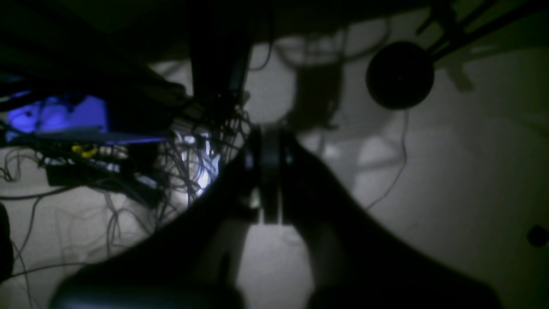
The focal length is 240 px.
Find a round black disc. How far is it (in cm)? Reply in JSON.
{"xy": [401, 70], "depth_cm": 61.1}
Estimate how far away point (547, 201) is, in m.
0.651
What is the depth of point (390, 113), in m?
0.644
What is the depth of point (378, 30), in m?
0.627
